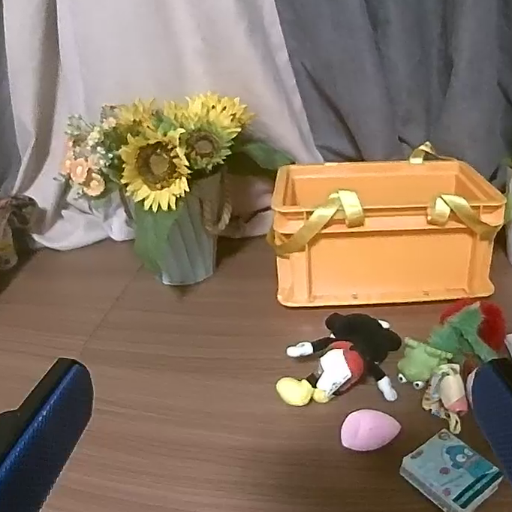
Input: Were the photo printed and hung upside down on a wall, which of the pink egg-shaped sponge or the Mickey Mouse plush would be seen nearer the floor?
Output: the Mickey Mouse plush
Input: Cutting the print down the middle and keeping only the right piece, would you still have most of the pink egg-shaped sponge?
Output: yes
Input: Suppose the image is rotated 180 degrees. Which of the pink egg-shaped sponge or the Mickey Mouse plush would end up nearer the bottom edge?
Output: the Mickey Mouse plush
